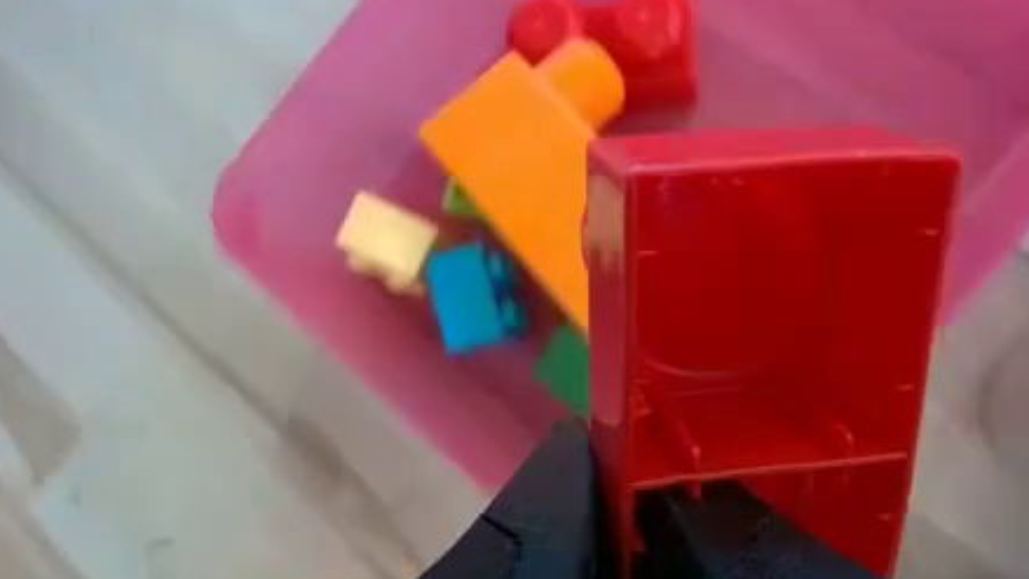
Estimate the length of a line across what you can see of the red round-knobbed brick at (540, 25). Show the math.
Physical span ≈ 2.5 cm
Endpoints: (509, 45), (575, 4)
Apparent span = √((575 − 509)² + (45 − 4)²) = 78 px
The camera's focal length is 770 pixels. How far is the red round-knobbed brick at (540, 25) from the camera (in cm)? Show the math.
Depth = focal length × physical span ÷ apparent span = 770 × 2.5 ÷ 78 = 24.7 cm
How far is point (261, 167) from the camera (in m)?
0.302
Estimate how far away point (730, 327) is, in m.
0.098
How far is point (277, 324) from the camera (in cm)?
29.6
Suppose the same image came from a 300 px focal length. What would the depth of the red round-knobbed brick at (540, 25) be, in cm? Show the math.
Depth = focal length × physical span ÷ apparent span = 300 × 2.5 ÷ 78 = 9.6 cm
